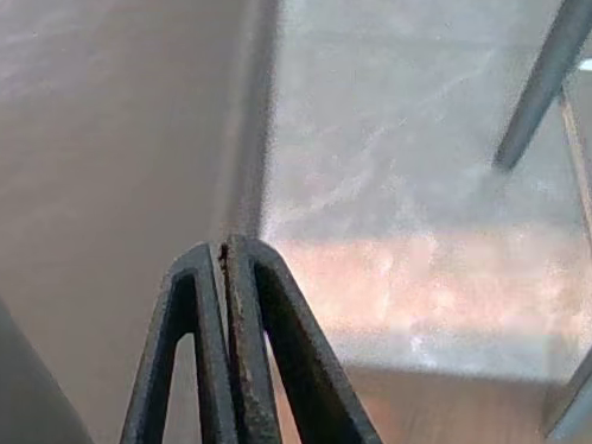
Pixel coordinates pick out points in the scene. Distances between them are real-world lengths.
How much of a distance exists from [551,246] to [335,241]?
284 millimetres

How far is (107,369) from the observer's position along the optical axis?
0.731 ft

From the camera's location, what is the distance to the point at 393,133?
119.2 cm

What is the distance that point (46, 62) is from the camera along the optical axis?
324mm

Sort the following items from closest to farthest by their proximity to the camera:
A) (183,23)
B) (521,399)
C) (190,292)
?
(190,292), (183,23), (521,399)

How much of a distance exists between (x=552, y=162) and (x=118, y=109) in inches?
38.68

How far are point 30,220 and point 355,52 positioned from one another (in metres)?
1.095

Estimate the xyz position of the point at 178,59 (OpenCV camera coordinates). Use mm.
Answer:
(-50, -69, 328)

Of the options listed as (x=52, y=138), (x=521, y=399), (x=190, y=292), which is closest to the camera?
(x=190, y=292)

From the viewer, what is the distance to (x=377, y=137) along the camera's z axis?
118.1cm

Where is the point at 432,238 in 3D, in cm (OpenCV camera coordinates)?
(17.9, 2.3, 106.8)

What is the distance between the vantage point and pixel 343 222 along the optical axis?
3.504 ft

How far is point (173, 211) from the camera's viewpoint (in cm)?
26.8

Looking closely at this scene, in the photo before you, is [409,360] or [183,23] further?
[409,360]

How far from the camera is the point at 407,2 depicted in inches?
55.11

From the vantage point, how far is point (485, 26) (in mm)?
1376

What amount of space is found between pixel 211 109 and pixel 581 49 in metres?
0.821

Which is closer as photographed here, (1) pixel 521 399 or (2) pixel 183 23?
(2) pixel 183 23

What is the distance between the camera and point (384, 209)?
3.581ft

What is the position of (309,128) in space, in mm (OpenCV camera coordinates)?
(17, -138, 1180)

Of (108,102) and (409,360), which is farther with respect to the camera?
(409,360)

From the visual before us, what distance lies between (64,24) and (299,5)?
106.5 cm

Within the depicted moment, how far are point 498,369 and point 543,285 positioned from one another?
0.492ft
